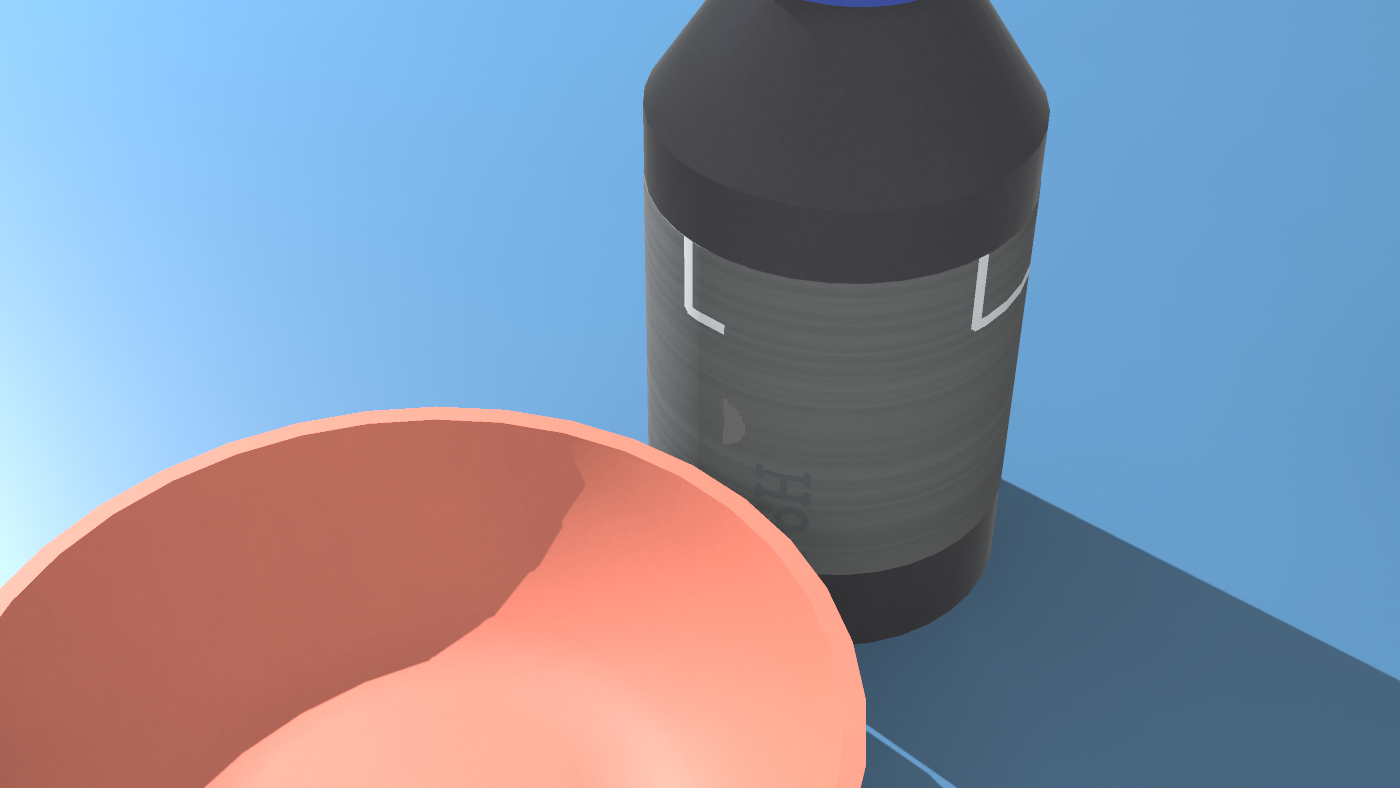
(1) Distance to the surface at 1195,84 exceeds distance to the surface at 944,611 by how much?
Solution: Roughly 12.6 centimeters.
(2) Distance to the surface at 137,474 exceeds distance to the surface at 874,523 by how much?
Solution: Roughly 4.5 centimeters.
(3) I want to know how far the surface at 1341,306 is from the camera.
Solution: Its depth is about 35.8 centimeters.
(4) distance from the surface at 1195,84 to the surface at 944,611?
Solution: Somewhere around 17.7 centimeters.
